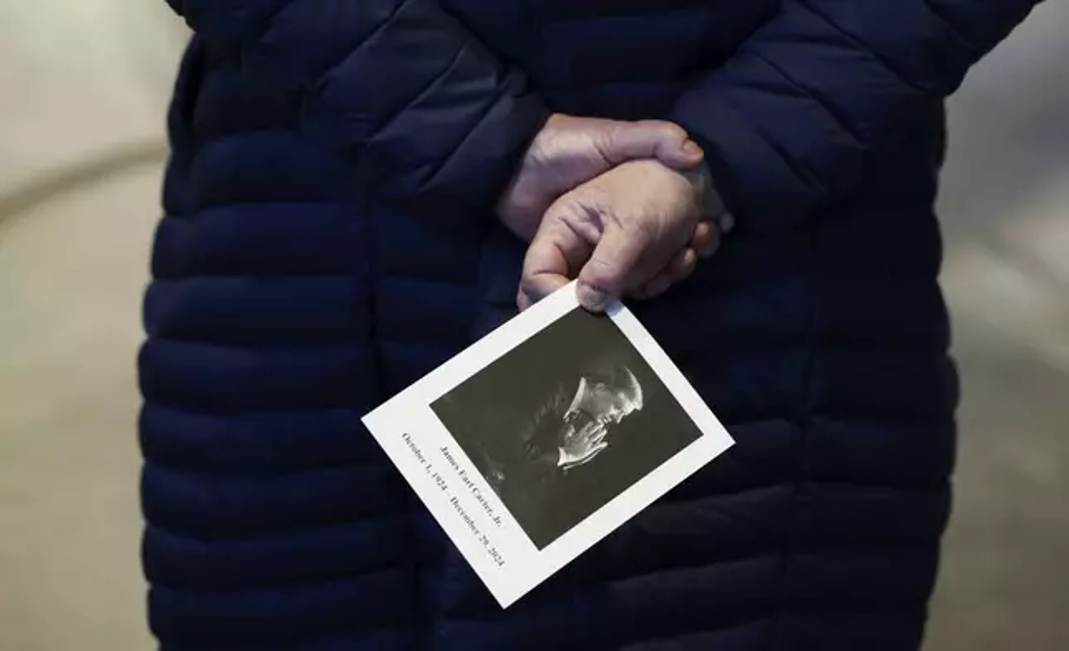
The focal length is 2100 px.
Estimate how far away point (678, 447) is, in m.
1.281
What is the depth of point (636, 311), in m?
1.323
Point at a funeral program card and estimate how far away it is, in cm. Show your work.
Location: (546, 439)
Edge pixels: (414, 489), (689, 386)
Size in pixels = sqrt((689 - 414)**2 + (489 - 386)**2) = 294 px
Real size ~ 17.8 cm
Distance from the camera = focal length * real size / size in pixels = 2100 * 17.8 / 294 = 127.1 cm
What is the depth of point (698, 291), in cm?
133.6
